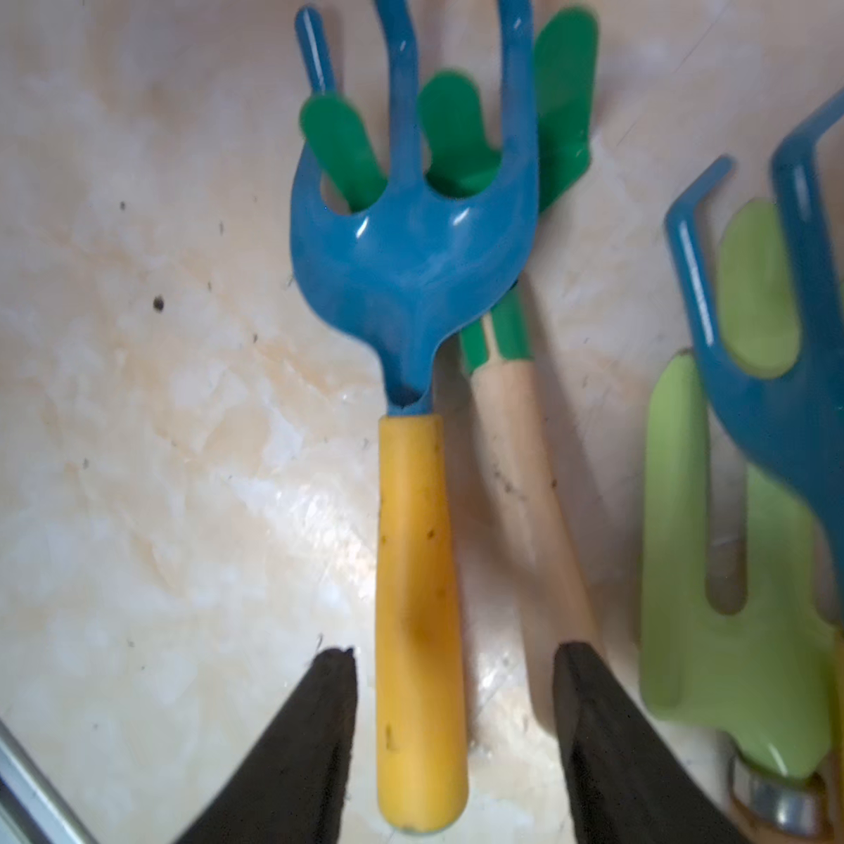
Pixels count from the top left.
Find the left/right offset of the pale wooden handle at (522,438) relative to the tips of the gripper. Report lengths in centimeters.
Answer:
1.9 centimetres right
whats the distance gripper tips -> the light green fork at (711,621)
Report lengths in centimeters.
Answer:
7.5 centimetres
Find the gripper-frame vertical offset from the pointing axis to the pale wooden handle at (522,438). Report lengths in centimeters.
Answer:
2.8 centimetres up
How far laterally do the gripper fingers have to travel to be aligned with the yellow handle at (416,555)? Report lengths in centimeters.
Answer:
0.9 centimetres left
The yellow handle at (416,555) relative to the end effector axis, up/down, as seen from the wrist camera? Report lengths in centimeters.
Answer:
0.6 centimetres up
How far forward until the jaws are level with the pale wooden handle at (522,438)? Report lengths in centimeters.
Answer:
4.6 centimetres
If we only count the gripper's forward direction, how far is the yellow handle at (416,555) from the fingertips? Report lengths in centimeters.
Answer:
2.9 centimetres
